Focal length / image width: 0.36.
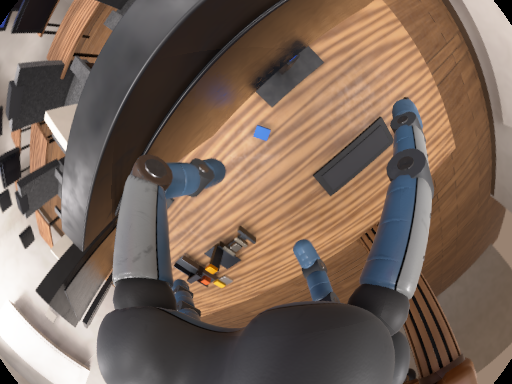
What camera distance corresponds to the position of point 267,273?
1.17 meters

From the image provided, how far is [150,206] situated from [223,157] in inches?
30.17

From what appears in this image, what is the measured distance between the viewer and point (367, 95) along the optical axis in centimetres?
63.1

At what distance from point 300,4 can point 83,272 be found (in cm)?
55.0

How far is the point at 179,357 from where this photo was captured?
0.097 feet

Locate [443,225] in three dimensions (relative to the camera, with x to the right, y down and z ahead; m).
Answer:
(3.067, 0.548, 1.851)

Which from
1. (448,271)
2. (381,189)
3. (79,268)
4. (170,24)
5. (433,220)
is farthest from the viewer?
(448,271)

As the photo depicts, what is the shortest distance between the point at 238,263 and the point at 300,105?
979 millimetres

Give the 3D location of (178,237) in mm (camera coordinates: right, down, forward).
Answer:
(-484, 284, 1056)

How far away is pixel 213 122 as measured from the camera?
30.7 cm

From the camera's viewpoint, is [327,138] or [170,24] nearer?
[170,24]

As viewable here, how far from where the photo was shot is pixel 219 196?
90.2 cm

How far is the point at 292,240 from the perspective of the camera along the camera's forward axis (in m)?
1.01

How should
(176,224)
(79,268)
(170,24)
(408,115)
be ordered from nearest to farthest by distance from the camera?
(170,24), (408,115), (79,268), (176,224)

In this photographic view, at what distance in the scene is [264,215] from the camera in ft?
3.09

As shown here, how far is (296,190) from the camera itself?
86.7cm

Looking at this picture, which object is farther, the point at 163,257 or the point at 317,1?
the point at 317,1

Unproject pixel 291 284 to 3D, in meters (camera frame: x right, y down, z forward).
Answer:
(0.514, 1.340, 2.404)

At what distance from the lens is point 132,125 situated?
0.08 m

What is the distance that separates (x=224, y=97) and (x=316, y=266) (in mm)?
219

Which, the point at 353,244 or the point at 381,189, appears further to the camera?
the point at 353,244

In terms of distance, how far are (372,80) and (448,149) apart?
0.73 metres

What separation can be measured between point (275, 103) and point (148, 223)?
2.386 feet
